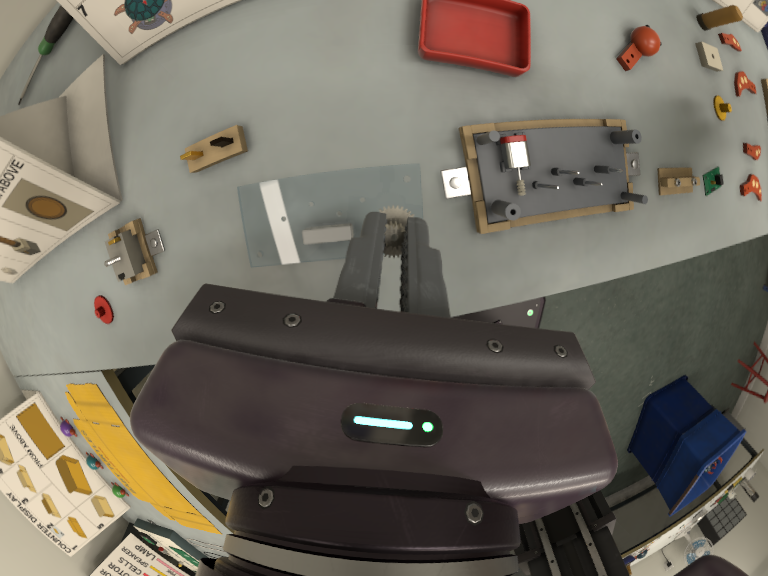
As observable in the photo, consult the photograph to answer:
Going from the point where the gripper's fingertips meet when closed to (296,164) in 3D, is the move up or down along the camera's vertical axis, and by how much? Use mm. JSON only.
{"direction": "up", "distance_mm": 72}

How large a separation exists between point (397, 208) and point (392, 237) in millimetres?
18

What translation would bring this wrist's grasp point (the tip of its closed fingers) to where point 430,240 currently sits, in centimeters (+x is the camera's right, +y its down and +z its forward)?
(3.4, -1.0, 9.7)

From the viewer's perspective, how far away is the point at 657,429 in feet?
4.094

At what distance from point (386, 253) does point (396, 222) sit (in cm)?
2.1

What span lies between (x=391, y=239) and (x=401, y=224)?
0.074ft

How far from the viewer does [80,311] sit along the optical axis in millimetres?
290

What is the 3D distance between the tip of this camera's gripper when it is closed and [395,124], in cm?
11.9

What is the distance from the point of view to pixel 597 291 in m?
1.125

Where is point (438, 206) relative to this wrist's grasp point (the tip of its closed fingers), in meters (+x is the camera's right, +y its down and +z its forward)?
(0.040, -0.038, 0.087)

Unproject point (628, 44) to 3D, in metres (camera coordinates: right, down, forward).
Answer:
(0.253, -0.252, 0.176)

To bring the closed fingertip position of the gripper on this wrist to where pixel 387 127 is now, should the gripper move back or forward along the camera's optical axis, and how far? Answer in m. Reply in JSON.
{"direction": "forward", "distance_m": 0.064}

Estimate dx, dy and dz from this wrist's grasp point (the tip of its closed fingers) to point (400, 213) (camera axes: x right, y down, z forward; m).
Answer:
(0.004, -0.012, 0.008)

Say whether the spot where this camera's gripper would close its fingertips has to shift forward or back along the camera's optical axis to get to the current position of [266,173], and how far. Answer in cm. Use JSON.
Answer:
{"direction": "forward", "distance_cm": 7.7}

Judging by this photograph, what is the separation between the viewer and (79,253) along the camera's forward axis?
0.855 feet

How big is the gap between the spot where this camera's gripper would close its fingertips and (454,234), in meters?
0.110

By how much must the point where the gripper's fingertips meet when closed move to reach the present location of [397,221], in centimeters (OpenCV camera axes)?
(0.2, -0.7, 1.0)

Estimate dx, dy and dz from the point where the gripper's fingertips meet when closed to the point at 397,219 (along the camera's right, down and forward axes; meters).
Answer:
(0.002, -0.008, 0.009)

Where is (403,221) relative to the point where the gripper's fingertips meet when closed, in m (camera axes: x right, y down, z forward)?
(0.005, -0.007, 0.010)

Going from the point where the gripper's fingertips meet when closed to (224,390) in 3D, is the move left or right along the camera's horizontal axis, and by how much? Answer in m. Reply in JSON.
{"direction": "left", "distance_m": 0.037}
